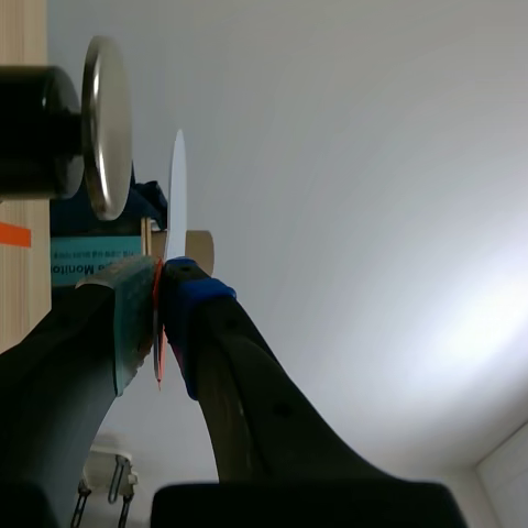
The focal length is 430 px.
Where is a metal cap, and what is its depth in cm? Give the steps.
Location: (107, 120)
Endpoints: (106, 37), (106, 219)
Size in the image = 219 - 37 = 182 px
Real size ≈ 4.6 cm
Depth = focal length · real size / size in the image = 430 · 4.6 / 182 = 10.9 cm
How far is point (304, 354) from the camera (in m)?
1.56
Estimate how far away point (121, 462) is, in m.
2.02
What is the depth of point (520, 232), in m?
1.14
